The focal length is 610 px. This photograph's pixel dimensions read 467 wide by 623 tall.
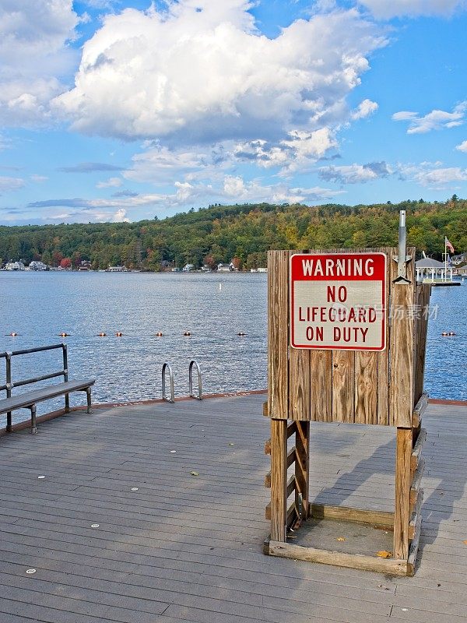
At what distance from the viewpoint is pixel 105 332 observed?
137 feet

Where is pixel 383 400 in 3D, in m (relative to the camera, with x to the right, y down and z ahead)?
(1.10, 0.65, 4.45)

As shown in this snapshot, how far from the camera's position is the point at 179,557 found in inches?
186

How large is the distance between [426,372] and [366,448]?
19.1 meters

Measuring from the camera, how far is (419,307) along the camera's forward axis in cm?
467

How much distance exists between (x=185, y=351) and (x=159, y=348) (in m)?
2.05

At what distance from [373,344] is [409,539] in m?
1.48

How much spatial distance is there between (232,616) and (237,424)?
4989mm

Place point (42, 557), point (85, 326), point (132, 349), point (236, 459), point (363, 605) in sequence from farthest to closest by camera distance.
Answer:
point (85, 326)
point (132, 349)
point (236, 459)
point (42, 557)
point (363, 605)

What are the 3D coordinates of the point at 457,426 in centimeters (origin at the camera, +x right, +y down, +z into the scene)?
(323, 166, 874)

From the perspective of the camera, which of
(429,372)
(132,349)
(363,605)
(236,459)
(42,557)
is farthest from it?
(132,349)

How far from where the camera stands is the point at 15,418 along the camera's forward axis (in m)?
15.2

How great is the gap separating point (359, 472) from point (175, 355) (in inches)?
916

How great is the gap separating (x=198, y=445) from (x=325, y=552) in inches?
133

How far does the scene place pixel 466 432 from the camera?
8391 mm

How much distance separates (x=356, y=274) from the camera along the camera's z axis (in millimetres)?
4473

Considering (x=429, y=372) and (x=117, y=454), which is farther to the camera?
(x=429, y=372)

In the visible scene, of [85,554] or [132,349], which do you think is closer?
[85,554]

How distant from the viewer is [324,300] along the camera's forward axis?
180 inches

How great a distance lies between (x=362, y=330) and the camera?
449cm

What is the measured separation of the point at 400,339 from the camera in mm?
4406

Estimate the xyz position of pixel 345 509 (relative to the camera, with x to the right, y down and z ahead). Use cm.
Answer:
(99, 175, 536)

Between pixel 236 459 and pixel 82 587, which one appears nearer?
pixel 82 587
